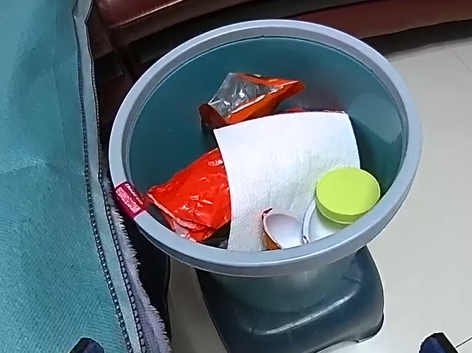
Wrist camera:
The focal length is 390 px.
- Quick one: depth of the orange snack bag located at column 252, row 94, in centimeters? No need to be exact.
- about 33 centimeters
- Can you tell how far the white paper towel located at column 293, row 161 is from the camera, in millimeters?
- about 321 millimeters
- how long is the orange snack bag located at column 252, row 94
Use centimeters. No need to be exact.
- about 9 centimeters
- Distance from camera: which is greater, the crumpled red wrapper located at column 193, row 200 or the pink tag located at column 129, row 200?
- the crumpled red wrapper
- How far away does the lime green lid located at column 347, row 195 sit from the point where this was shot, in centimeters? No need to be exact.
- about 31 centimeters
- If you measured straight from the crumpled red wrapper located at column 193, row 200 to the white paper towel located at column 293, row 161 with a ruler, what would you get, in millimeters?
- about 93 millimeters
